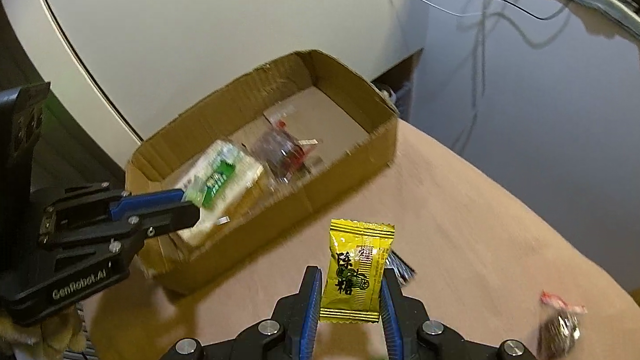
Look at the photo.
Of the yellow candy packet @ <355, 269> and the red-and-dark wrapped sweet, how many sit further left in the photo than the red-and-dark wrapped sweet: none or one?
one
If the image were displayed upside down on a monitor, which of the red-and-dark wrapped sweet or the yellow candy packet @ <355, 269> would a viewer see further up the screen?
the red-and-dark wrapped sweet
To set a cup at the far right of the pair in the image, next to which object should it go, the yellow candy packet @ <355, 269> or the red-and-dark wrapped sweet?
the red-and-dark wrapped sweet
